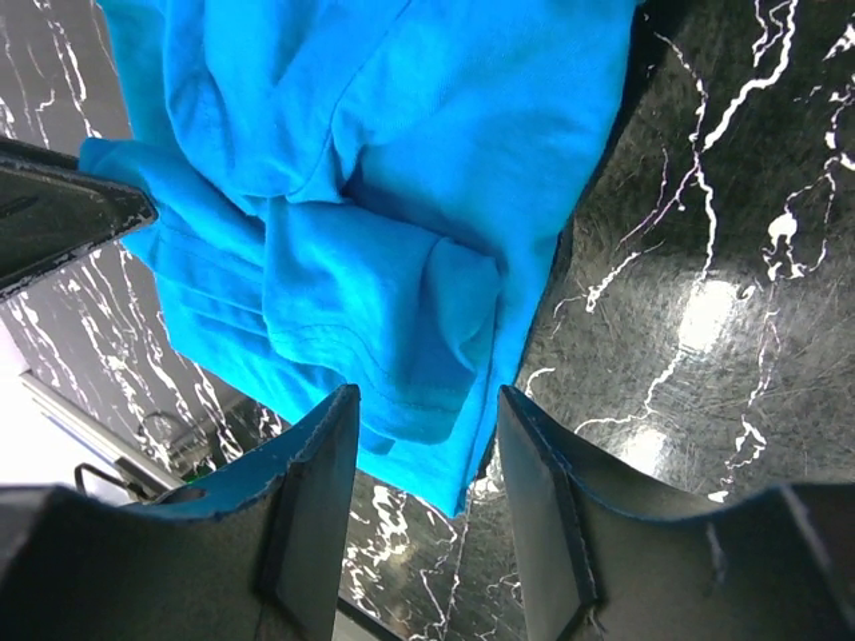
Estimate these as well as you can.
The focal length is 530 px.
From the fingertips, the distance to the blue cloth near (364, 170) comes to 7.6cm.
